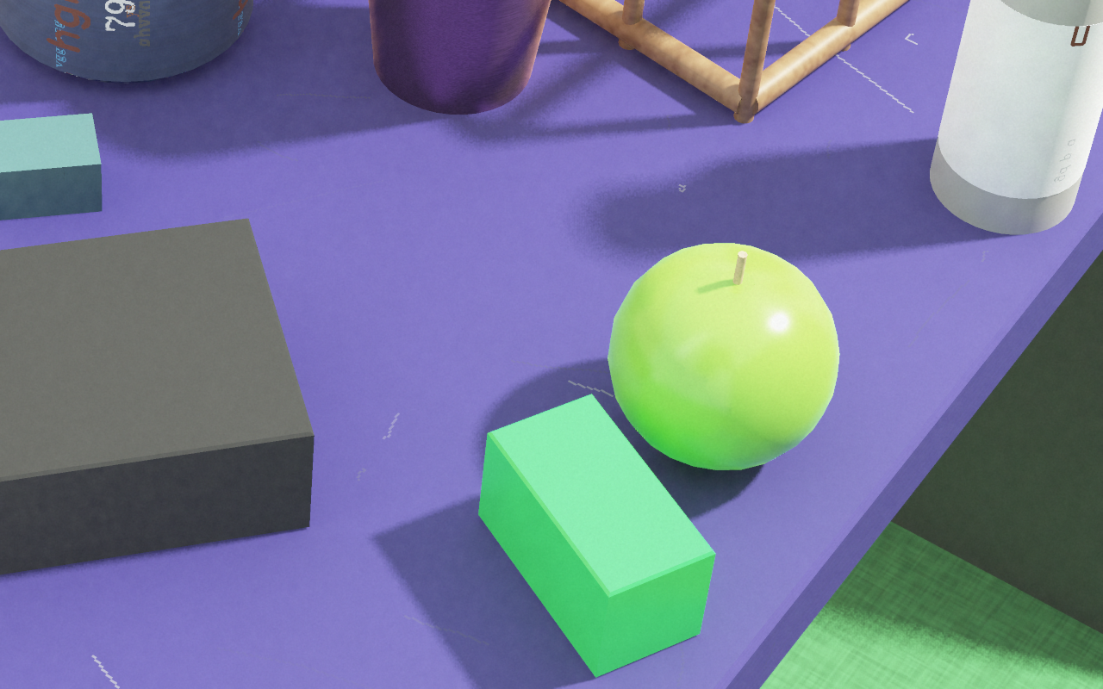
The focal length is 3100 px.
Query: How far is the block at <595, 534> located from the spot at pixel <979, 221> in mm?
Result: approx 201 millimetres
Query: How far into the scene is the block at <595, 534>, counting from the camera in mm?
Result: Close to 787 millimetres.
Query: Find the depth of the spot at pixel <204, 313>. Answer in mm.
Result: 822 millimetres from the camera.
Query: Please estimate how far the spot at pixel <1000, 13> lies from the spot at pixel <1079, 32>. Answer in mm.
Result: Somewhere around 23 millimetres.
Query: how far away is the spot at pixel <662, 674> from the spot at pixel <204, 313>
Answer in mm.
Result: About 154 millimetres, straight-line.
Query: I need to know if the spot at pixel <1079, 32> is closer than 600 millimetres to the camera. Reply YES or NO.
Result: NO
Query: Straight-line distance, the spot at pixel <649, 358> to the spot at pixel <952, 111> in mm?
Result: ~152 millimetres
